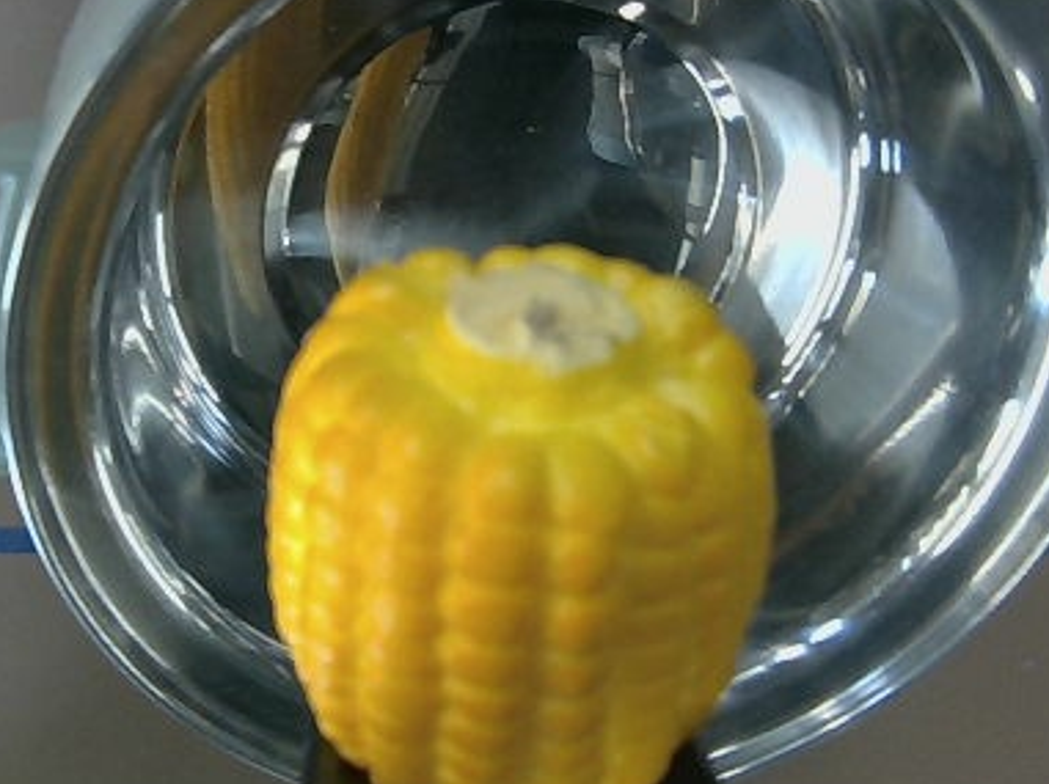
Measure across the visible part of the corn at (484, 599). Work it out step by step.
Actual span ≈ 4.6 cm
Endpoints: (273, 599), (755, 599)
Span in the image = 755 - 273 = 482 px
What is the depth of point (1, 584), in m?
0.427
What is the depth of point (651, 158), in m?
0.348
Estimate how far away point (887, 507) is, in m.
0.315
